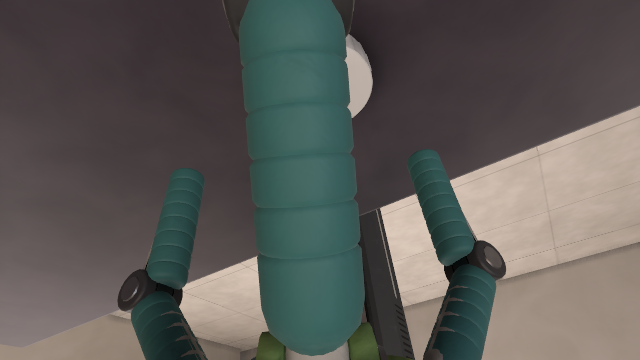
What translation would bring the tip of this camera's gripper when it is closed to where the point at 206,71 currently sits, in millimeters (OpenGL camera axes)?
(-50, 30, -49)

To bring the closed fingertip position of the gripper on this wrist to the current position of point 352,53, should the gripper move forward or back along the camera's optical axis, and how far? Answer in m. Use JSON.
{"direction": "forward", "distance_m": 0.032}

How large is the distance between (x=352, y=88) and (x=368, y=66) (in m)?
0.014

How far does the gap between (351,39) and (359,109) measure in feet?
0.119

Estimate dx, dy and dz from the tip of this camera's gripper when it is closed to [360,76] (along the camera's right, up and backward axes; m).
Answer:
(0.026, 0.026, -0.042)

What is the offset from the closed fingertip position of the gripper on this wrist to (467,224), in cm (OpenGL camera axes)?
(6.0, -4.0, 0.2)

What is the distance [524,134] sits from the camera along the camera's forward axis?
235 millimetres

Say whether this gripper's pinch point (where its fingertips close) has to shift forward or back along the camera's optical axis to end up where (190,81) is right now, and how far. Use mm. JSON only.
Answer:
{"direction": "forward", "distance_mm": 52}

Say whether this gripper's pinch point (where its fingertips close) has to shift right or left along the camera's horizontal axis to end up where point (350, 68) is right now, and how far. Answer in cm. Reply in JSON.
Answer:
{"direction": "right", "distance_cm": 2.1}

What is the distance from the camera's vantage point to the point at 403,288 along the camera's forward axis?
7.902 feet

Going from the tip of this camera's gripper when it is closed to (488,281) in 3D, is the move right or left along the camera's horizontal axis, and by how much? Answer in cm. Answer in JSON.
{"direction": "right", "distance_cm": 6.0}

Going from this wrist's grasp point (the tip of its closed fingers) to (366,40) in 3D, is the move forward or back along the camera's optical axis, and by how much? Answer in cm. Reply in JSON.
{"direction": "forward", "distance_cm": 4.3}

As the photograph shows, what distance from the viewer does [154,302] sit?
0.112 meters

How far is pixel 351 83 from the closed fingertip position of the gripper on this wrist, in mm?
55

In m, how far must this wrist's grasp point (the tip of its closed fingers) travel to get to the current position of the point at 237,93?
0.075

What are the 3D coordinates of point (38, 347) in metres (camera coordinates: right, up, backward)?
(-1.520, -0.904, -1.926)

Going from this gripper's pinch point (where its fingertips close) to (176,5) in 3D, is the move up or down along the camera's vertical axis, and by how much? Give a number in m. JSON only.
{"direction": "up", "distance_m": 0.051}

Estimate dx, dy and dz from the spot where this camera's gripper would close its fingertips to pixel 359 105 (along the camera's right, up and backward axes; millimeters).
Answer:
(27, 15, -56)

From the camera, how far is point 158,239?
125mm
